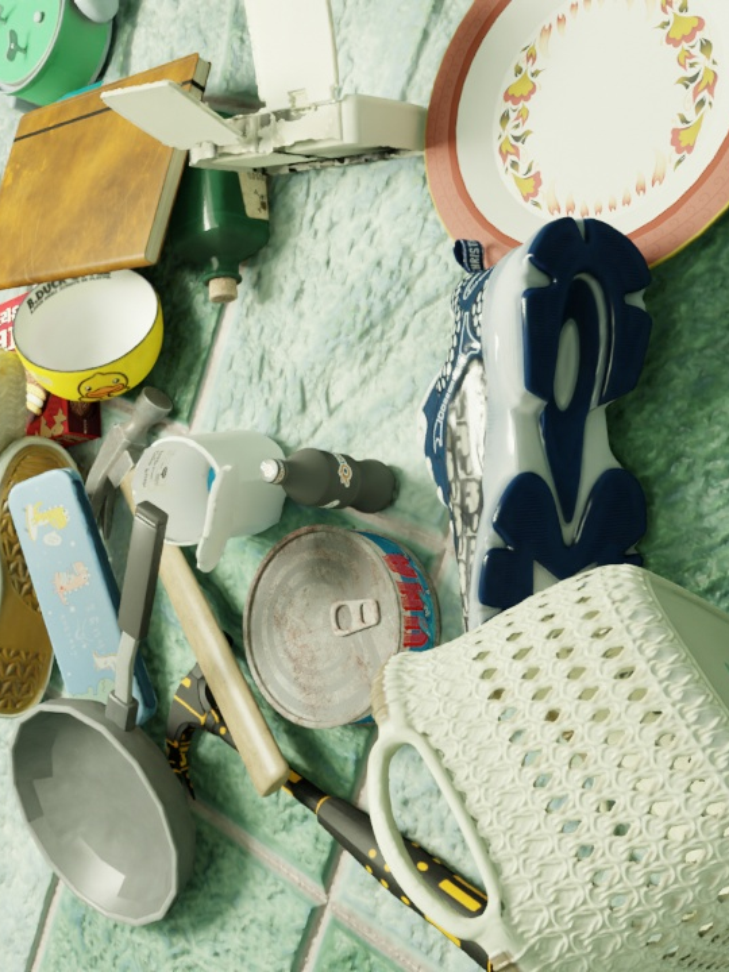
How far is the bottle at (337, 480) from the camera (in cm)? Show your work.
Edges: (260, 467), (397, 494)
True size across the line of sight ≈ 8.8 cm
Size in pixels = √((397 − 260)² + (494 − 467)²) = 140 px
Focal length ≈ 1240 px
Depth = focal length × true size / size in pixels = 1240 × 8.8 / 140 = 77.9 cm
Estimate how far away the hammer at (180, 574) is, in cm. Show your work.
Edges: (136, 398), (268, 795)
True size across the line of sight ≈ 30.5 cm
Size in pixels = √((268 − 136)² + (795 − 398)²) = 418 px
Depth = focal length × true size / size in pixels = 1240 × 30.5 / 418 = 90.5 cm
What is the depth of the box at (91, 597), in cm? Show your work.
Edges: (53, 470), (138, 724)
True size across the line of sight ≈ 20.6 cm
Size in pixels = √((138 − 53)² + (724 − 470)²) = 268 px
Depth = focal length × true size / size in pixels = 1240 × 20.6 / 268 = 95.3 cm
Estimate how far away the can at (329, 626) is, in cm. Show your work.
Edges: (328, 524), (328, 728)
True size across the line of sight ≈ 13.3 cm
Size in pixels = 728 − 524 = 204 px
Depth = focal length × true size / size in pixels = 1240 × 13.3 / 204 = 80.8 cm
